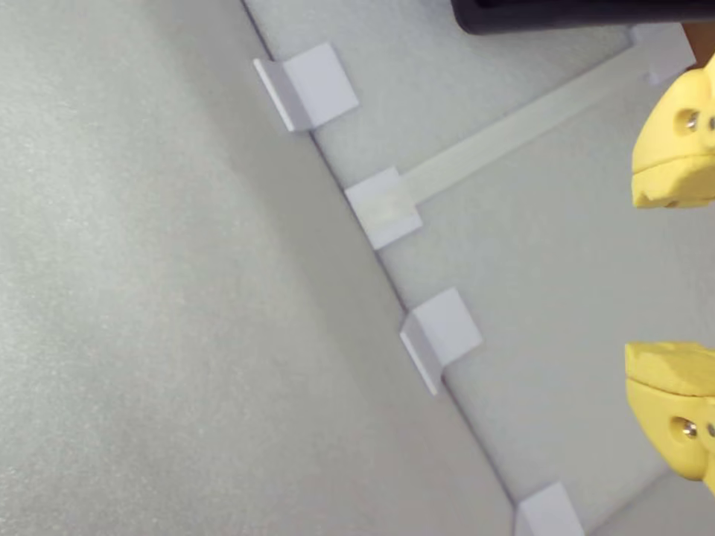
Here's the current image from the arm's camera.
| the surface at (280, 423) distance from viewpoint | 39.5 centimetres |
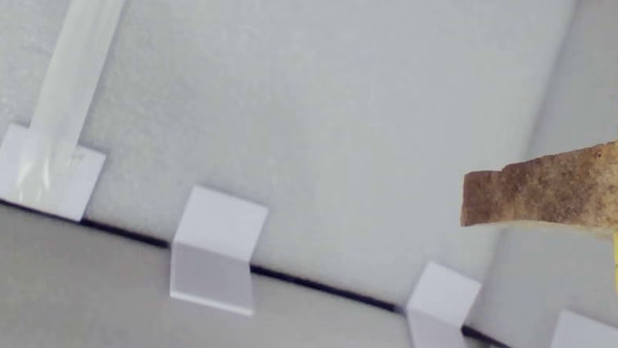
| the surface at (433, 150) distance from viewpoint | 60.4 centimetres |
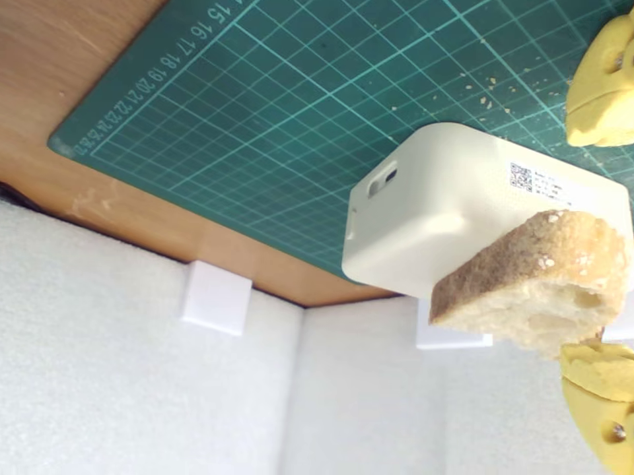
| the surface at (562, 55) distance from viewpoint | 20.7 centimetres |
